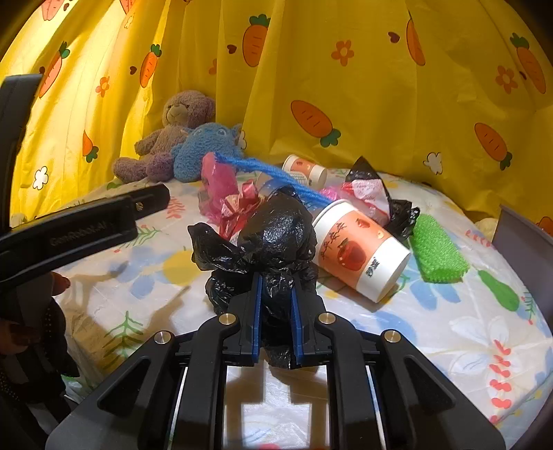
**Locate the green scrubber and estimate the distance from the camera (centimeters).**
(437, 251), 19.1 cm

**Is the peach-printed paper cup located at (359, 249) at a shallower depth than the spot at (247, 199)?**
yes

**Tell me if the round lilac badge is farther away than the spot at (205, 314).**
I can't see the round lilac badge here.

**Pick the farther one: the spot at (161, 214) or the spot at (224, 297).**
In this photo, of the spot at (161, 214) and the spot at (224, 297), the more distant one is the spot at (161, 214).

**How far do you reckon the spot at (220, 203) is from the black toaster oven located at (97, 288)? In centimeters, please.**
I can't answer that: there isn't a black toaster oven in the photo.

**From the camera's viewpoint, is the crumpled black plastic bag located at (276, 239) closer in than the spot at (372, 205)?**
yes

